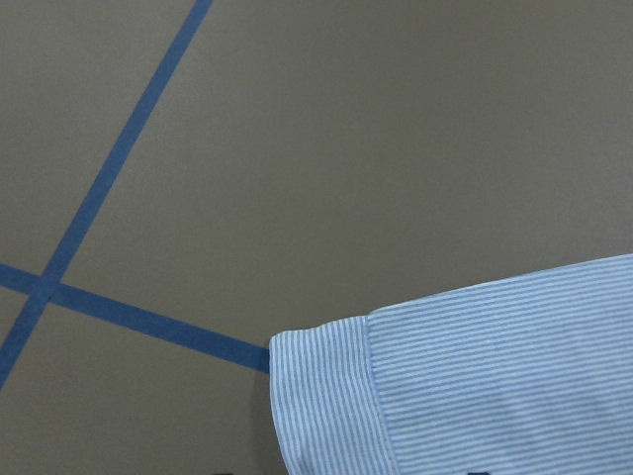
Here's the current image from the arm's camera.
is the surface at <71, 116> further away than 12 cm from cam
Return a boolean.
True
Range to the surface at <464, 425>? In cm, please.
18.7 cm or so.
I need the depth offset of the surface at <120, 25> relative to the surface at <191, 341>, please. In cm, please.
Around 7.5 cm deeper.
